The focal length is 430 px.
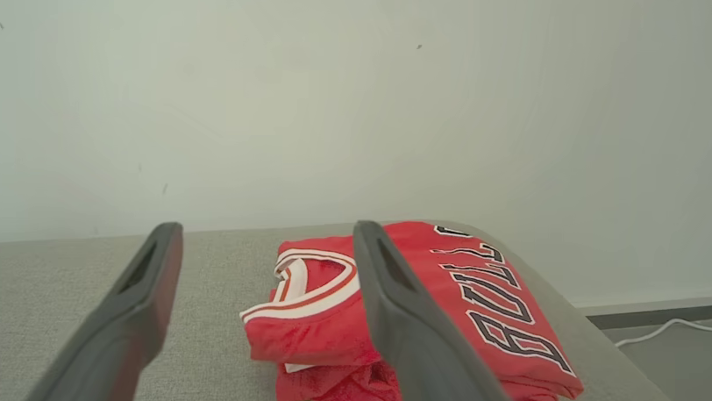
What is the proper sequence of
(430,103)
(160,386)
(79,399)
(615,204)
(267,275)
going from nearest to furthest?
(79,399) → (160,386) → (267,275) → (430,103) → (615,204)

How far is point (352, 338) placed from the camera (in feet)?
0.842

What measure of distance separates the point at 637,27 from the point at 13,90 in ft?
2.889

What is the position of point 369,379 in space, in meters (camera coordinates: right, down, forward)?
(0.007, 0.111, 0.275)

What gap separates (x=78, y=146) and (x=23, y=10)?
18.7cm

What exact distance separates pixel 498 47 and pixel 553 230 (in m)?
0.337

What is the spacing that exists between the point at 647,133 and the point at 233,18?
664mm

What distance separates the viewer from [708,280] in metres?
0.943

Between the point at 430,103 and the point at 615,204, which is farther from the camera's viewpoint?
the point at 615,204

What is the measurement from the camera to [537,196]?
0.758 metres

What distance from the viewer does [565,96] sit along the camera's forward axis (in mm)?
693

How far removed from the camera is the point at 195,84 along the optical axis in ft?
1.827

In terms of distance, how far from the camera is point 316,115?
0.615m

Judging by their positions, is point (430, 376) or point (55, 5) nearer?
point (430, 376)

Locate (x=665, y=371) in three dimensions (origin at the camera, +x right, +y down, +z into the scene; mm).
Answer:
(564, 315, 888)

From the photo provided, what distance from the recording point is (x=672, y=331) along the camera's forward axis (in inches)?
38.81

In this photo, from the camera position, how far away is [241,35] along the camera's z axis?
21.51 inches
